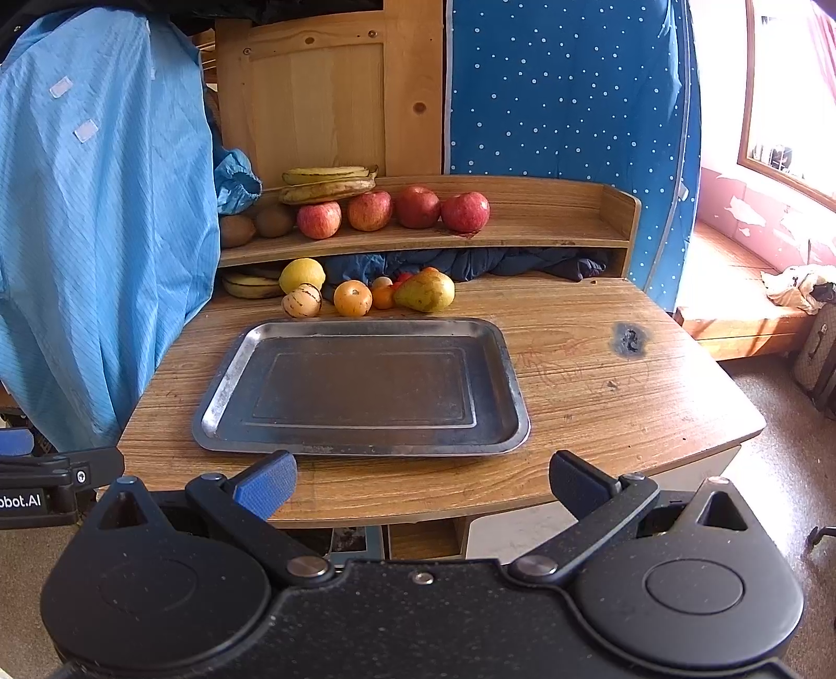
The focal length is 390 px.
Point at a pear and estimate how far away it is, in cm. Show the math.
Pixel: (431, 291)
Opposite edges: (402, 283), (453, 297)
Apparent span = √((453 - 402)² + (297 - 283)²) = 53 px
Actual span ≈ 6.7 cm
Distance from the camera = focal length × actual span / apparent span = 390 × 6.7 / 53 = 49.3 cm
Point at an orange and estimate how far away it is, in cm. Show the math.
Pixel: (352, 298)
Opposite edges: (333, 298), (372, 298)
Apparent span = 372 - 333 = 39 px
Actual span ≈ 4.8 cm
Distance from the camera = focal length × actual span / apparent span = 390 × 4.8 / 39 = 48.0 cm
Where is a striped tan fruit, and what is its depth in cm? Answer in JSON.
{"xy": [303, 303], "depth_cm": 45.8}
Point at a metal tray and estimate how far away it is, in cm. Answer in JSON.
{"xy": [428, 387], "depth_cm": 38.6}
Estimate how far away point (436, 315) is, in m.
0.496
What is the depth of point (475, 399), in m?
0.372
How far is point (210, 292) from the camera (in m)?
0.514
